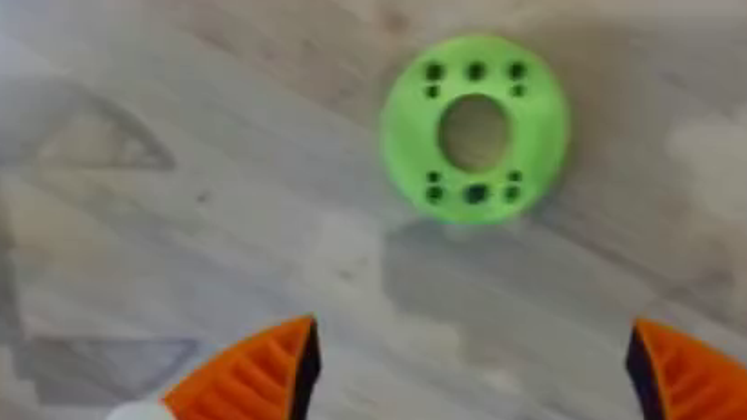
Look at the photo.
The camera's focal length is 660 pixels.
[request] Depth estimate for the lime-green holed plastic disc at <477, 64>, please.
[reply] 0.318 m
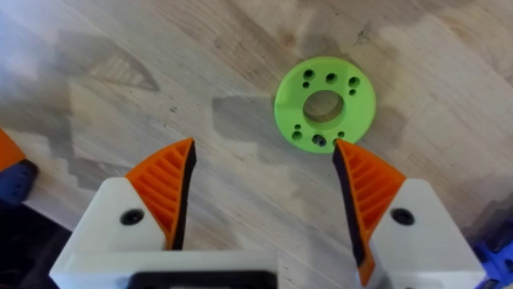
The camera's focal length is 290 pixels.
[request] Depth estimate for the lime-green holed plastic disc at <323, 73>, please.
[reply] 0.254 m
